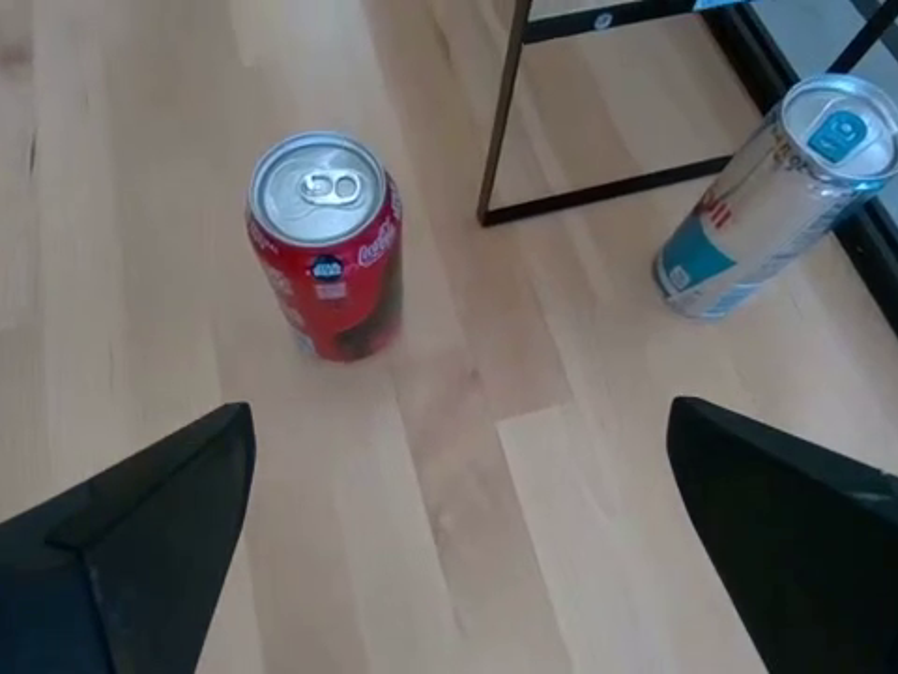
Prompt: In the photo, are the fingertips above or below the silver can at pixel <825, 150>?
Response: Below

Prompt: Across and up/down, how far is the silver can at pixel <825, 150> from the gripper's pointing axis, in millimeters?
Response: Right by 152 mm, then up by 41 mm

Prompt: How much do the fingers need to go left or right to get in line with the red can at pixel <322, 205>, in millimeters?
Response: Left by 43 mm

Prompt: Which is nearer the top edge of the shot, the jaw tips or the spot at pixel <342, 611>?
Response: The jaw tips

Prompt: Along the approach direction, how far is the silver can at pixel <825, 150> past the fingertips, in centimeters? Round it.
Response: 15 cm

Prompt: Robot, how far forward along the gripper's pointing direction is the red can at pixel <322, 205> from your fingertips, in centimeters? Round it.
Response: 14 cm

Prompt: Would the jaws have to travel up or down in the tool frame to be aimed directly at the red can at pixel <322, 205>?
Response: Up

